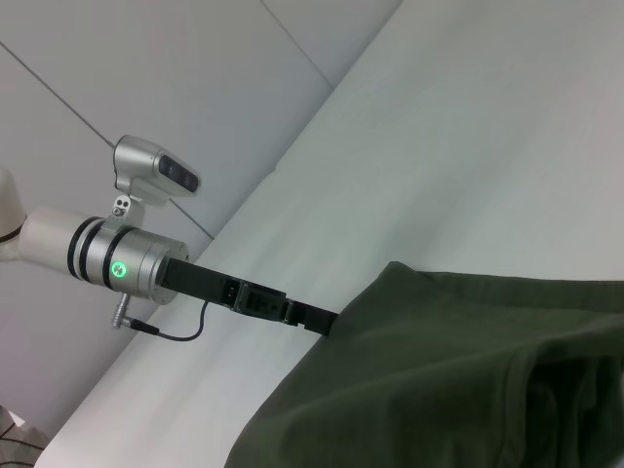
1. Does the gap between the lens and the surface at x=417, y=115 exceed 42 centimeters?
Yes.
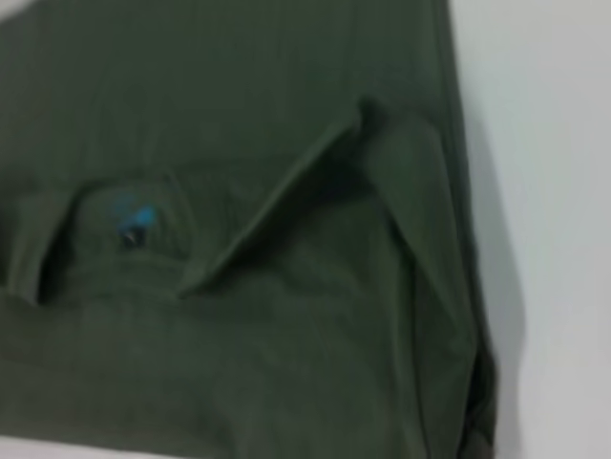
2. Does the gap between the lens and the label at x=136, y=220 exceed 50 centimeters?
No.
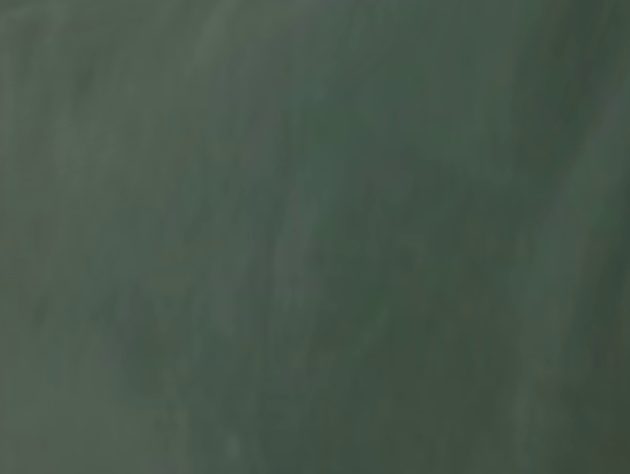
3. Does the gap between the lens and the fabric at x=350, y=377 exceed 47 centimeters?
No.
